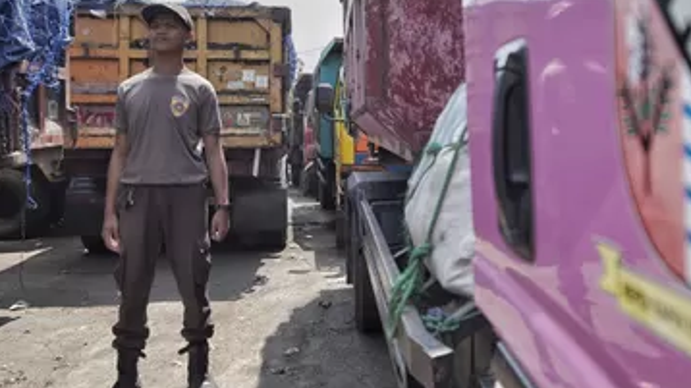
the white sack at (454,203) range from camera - 2.9 meters.
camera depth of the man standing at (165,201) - 4.4 meters.
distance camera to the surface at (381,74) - 4.6 meters.
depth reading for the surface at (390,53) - 4.6 meters.
